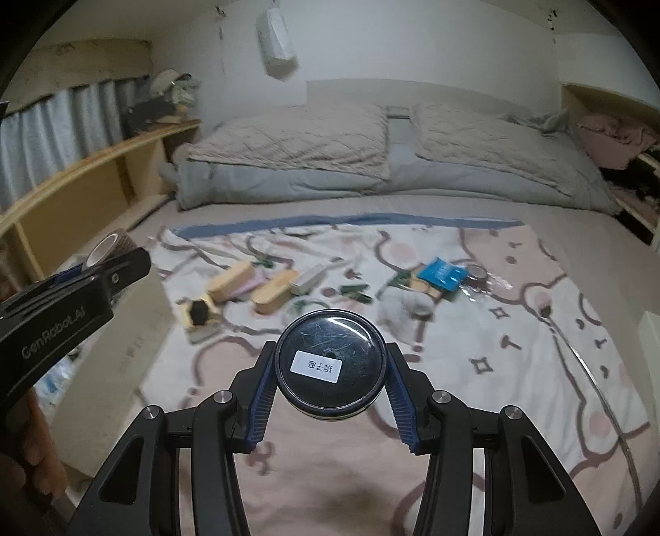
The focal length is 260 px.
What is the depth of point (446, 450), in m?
0.052
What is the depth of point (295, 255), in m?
0.460
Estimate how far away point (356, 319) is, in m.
0.111
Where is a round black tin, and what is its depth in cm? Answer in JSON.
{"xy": [331, 365], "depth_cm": 9.8}
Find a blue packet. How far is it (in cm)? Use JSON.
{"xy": [441, 274], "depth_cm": 36.0}
